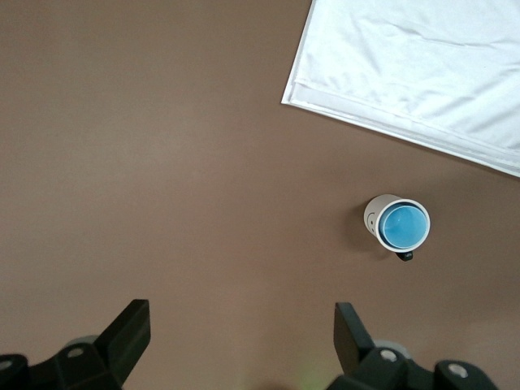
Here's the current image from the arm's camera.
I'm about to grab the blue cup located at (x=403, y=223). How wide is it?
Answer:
Approx. 8.3 cm.
